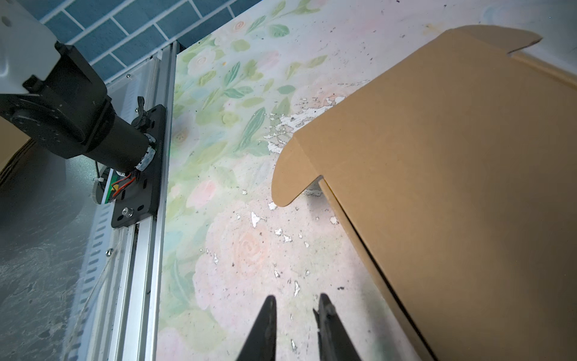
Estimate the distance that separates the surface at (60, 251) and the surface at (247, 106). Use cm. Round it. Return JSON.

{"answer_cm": 35}

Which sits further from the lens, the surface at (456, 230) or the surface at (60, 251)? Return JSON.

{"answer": "surface at (60, 251)"}

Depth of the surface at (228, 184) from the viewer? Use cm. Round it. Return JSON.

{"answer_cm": 24}

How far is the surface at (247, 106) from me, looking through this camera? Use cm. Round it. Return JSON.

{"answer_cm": 29}

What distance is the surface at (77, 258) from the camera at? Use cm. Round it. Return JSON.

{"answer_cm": 29}

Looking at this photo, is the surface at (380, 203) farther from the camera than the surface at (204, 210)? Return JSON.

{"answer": false}

